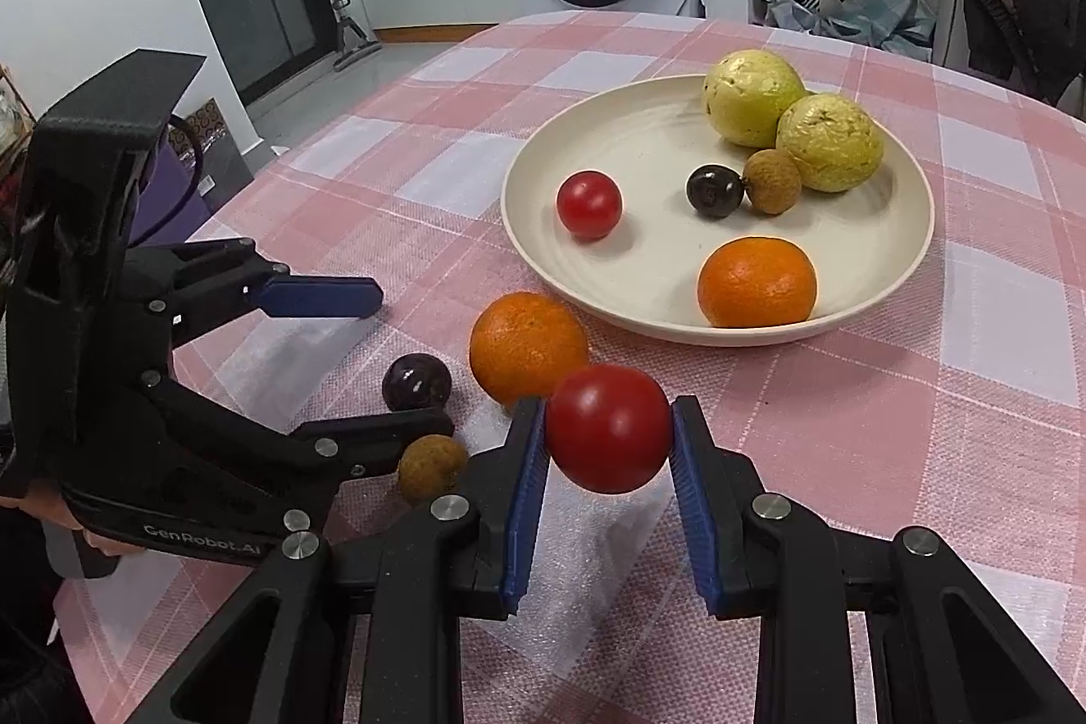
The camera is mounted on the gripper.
Q1. Grasp planning: width of the orange located at x=754, y=280? No need to be exact.
A1. 4cm

Q2. whats closer to the camera the orange located at x=754, y=280 or the red tomato located at x=608, y=416
A2. The red tomato

Q3. I want the one farther from the camera, the cream plate or the dark cherry located at x=417, y=380.
A3. The cream plate

